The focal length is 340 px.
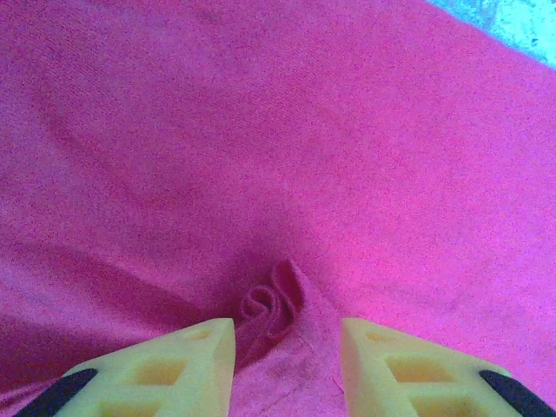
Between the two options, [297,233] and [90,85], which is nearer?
[90,85]

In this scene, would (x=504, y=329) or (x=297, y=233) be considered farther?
(x=504, y=329)

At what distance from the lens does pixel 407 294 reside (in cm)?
15.5

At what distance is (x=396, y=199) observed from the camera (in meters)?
0.139

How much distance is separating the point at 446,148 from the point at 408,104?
2.7cm

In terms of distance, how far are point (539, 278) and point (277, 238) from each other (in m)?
0.153

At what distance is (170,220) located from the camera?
0.333 feet

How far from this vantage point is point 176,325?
0.106 meters

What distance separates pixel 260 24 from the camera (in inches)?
4.19

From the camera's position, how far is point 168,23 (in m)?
0.099

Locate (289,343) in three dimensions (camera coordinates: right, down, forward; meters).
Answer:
(0.002, 0.044, 0.110)

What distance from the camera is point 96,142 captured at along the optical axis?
0.091m

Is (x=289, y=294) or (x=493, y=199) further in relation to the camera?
(x=493, y=199)

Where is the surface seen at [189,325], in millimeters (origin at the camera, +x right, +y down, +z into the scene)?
(-29, 37, 107)

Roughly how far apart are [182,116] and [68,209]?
0.133ft

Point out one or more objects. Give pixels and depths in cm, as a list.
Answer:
- shirt (274, 304): 11.0 cm

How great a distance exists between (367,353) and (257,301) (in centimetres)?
4.9

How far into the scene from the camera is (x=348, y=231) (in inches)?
5.28
